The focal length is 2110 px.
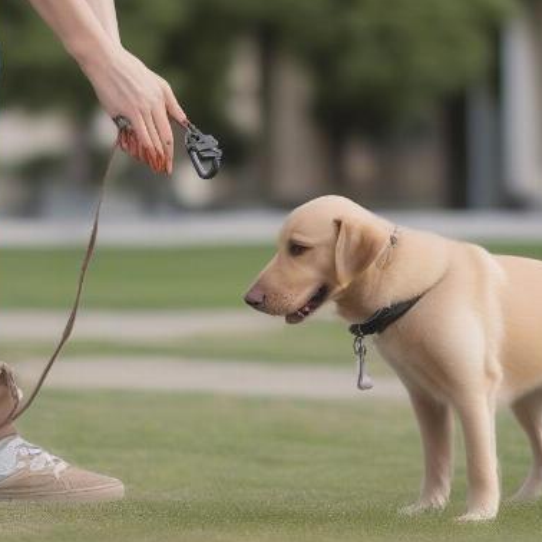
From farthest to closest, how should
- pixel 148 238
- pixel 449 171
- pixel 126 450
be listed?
pixel 449 171 → pixel 148 238 → pixel 126 450

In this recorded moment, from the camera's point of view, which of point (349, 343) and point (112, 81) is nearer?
point (112, 81)

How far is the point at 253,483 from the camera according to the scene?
6149 mm

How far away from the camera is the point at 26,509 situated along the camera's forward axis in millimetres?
5379

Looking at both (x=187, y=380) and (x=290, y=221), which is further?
(x=187, y=380)

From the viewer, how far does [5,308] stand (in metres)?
15.1

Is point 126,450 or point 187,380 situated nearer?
point 126,450

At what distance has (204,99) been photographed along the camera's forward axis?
31444 millimetres

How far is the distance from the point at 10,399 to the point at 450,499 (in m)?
1.24

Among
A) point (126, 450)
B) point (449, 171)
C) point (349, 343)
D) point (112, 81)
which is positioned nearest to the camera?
point (112, 81)

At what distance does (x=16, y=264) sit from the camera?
882 inches

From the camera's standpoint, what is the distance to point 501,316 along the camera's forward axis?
5499 mm

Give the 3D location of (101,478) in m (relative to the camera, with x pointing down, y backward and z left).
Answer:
(0.55, -5.65, 0.45)

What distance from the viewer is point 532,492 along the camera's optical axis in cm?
593

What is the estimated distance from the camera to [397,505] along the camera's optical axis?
571 centimetres

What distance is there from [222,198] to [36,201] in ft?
11.3

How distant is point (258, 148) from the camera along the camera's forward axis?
121 feet

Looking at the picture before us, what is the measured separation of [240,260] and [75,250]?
3914 mm

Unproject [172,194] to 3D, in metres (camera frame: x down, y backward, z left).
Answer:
(-1.34, -37.04, 1.72)

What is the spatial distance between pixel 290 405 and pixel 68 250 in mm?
17882

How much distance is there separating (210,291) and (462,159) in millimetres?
18600

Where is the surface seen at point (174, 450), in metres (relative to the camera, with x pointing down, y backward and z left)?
(0.59, -6.93, 0.32)

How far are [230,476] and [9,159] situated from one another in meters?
35.1
